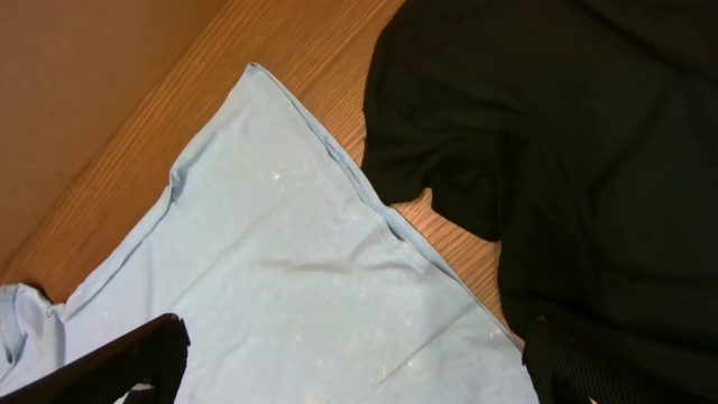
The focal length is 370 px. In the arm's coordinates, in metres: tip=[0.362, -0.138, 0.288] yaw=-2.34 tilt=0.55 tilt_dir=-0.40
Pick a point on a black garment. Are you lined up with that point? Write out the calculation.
Black garment: pixel (542, 100)
Going straight down, the gripper lands at: (418, 255)
Offset right in the image ≈ 0.122 m
Offset up in the image ≈ 0.153 m
Image right, in the arm's axes = (cos(yaw), sin(yaw)) = (cos(-2.34), sin(-2.34)) = (-0.696, -0.718)
Image up, in the arm's axes = (-sin(yaw), cos(yaw)) = (0.718, -0.696)
Move = offset right * image right + offset up * image up = 0.122 * (-0.696, -0.718) + 0.153 * (0.718, -0.696) = (0.025, -0.194) m
New position = tip + move = (0.362, -0.138) + (0.025, -0.194) = (0.387, -0.332) m
Length of the move = sqrt(0.025^2 + (-0.194)^2) = 0.196 m
Lined up (within 0.02 m)? 0.196 >= 0.02, so no
